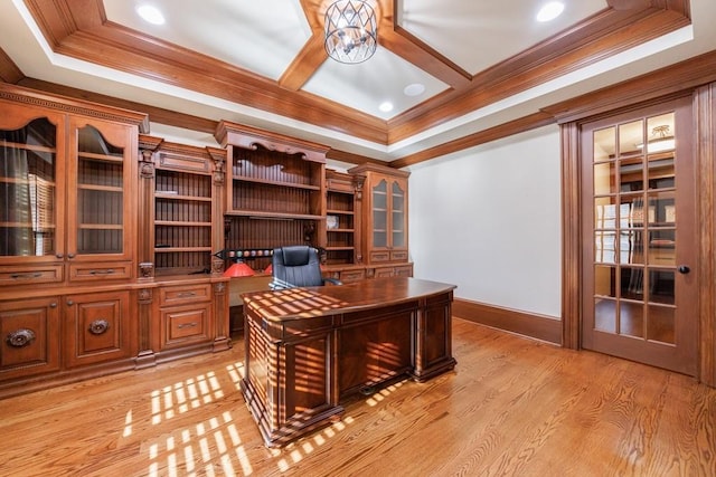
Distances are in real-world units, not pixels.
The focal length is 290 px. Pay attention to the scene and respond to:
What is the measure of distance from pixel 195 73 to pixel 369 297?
2.69 m

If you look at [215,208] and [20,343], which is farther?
[215,208]

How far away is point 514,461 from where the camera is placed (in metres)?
1.55

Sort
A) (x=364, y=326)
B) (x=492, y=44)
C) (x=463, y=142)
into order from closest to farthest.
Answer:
(x=364, y=326)
(x=492, y=44)
(x=463, y=142)

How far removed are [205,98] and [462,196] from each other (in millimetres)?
3414

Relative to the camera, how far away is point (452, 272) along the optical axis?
14.2ft

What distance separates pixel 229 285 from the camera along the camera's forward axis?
338 cm

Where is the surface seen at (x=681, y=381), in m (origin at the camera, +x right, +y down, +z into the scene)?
(2.65, 1.17, 2.35)

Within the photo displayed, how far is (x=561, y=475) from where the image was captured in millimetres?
1463

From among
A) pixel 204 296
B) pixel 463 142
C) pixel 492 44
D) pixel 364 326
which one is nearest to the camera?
pixel 364 326

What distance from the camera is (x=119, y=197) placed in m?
2.58

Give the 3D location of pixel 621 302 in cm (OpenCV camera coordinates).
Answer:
(257, 62, 281)

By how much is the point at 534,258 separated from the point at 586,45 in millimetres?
2123

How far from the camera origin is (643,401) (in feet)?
6.84

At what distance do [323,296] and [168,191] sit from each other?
2.25m

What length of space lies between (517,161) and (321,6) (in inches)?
110

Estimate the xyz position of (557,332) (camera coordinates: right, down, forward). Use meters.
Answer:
(2.20, 1.04, 3.17)

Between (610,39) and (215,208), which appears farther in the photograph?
(215,208)

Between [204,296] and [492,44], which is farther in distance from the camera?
[204,296]

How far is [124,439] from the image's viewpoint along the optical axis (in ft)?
5.57

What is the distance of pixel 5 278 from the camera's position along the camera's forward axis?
84.5 inches

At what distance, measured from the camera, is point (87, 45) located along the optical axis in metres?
2.30

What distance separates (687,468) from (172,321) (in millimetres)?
3732
